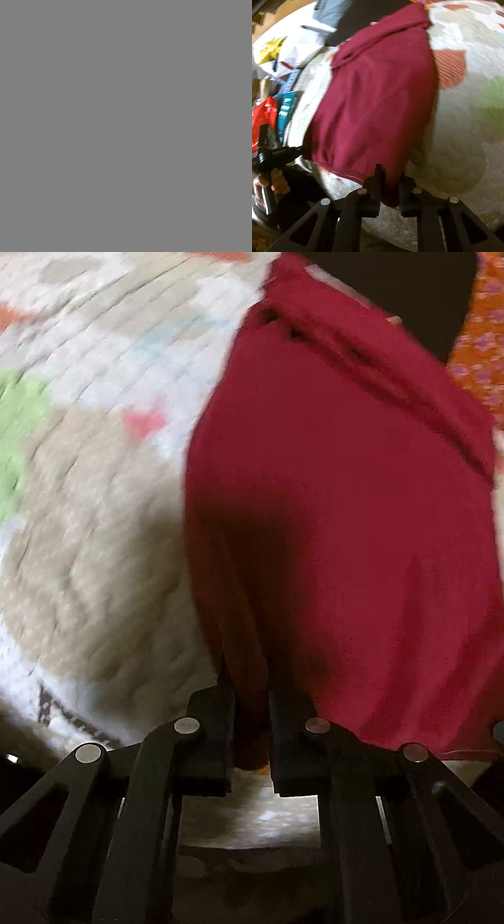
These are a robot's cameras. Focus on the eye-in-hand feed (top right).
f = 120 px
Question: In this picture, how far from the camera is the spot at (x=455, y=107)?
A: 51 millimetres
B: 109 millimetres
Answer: B

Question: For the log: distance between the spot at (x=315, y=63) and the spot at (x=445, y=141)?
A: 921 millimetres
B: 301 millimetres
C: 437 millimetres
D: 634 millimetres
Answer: A

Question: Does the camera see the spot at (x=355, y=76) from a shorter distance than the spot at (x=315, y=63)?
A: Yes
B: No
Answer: A

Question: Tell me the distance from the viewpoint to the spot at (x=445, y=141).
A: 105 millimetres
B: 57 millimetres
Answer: A

